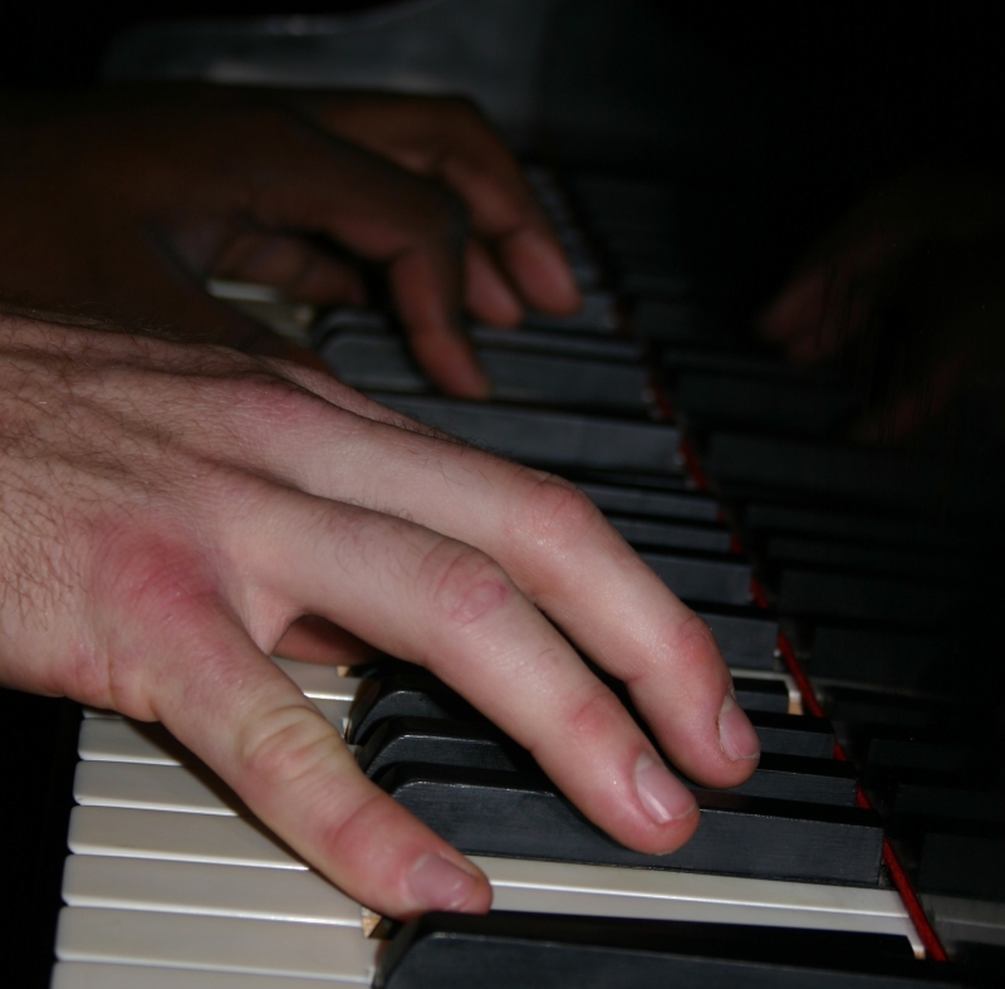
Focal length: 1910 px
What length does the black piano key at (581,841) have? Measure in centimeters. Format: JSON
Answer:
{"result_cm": 9.0}
